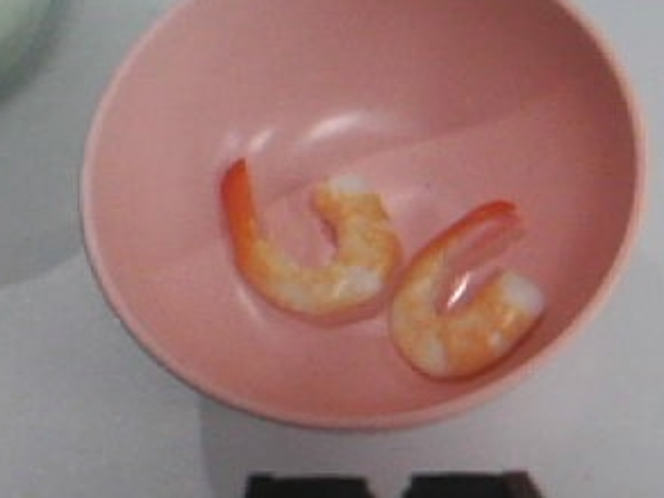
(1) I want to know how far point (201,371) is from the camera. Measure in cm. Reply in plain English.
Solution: In camera coordinates, point (201,371) has a depth of 26.0 centimeters.
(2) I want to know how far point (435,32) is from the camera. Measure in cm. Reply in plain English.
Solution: In camera coordinates, point (435,32) has a depth of 31.2 centimeters.
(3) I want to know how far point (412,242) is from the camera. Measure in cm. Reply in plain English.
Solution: In camera coordinates, point (412,242) has a depth of 31.2 centimeters.
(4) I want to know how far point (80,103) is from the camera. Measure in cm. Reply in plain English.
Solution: In camera coordinates, point (80,103) has a depth of 35.5 centimeters.
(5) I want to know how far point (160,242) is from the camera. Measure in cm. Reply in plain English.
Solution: In camera coordinates, point (160,242) has a depth of 29.3 centimeters.
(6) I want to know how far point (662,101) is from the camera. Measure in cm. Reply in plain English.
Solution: In camera coordinates, point (662,101) has a depth of 33.0 centimeters.
